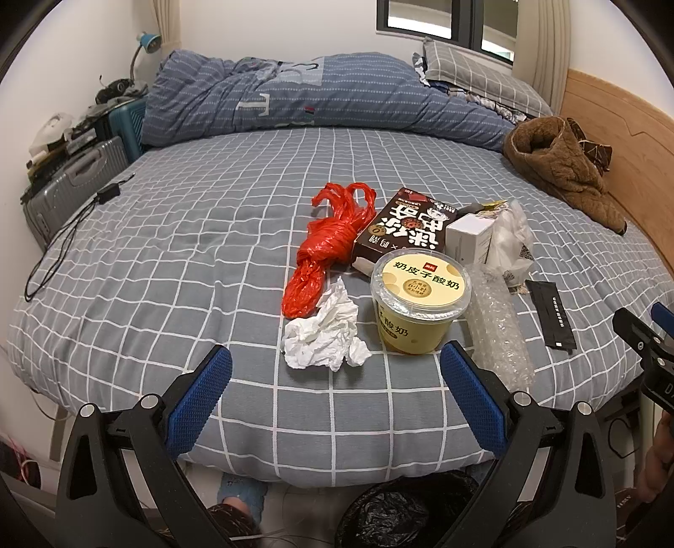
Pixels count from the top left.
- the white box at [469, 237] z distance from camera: 25 centimeters
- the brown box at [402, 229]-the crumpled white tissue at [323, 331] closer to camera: The crumpled white tissue
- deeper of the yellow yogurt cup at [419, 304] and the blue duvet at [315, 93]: The blue duvet
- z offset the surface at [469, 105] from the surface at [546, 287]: 44 centimeters
